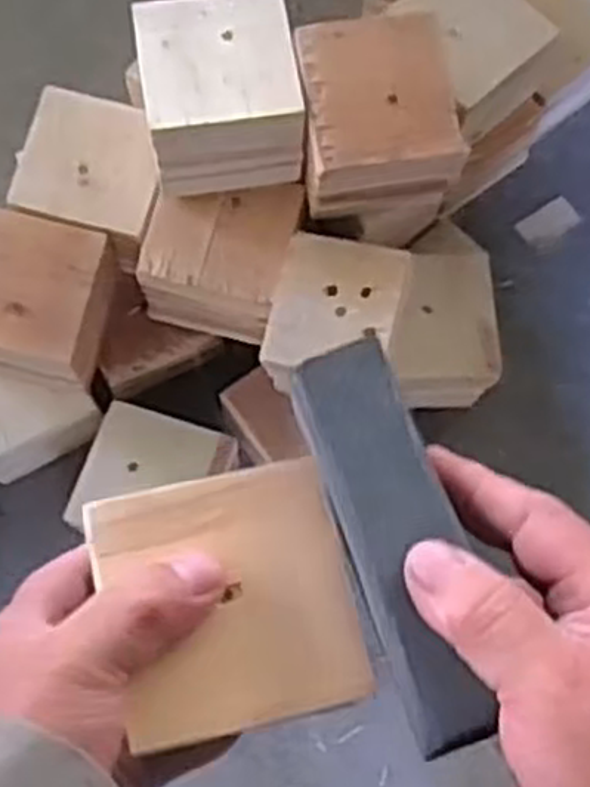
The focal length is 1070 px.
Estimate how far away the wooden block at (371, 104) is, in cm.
64.9
